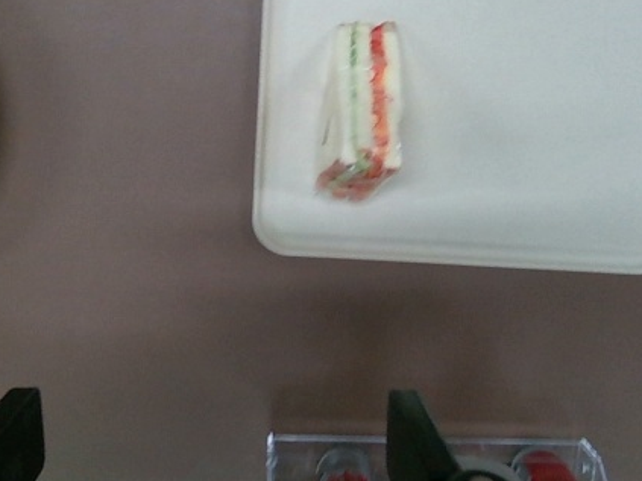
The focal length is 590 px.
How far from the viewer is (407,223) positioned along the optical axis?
1.763ft

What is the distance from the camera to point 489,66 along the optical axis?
0.505 metres

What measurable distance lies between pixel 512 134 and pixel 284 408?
1.086 feet

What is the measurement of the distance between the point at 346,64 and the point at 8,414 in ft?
1.343

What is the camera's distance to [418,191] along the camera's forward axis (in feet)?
1.740

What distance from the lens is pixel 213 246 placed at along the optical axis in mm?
533

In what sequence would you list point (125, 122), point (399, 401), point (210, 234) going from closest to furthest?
1. point (399, 401)
2. point (125, 122)
3. point (210, 234)

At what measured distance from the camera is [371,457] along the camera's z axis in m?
0.592

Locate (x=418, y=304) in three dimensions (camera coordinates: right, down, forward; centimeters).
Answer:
(8.9, 5.8, 56.0)

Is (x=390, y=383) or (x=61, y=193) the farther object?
(x=390, y=383)

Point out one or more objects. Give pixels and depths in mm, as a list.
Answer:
- tray [535, 96]: 515 mm

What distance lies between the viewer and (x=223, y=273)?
541 millimetres

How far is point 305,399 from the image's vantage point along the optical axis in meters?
0.580

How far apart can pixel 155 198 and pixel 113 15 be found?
0.525ft

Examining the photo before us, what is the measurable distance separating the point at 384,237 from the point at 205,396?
0.232 meters

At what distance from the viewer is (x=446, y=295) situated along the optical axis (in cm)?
56.0

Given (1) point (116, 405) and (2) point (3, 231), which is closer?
(2) point (3, 231)

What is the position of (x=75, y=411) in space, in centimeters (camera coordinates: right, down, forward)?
(-24.3, 17.0, 57.0)
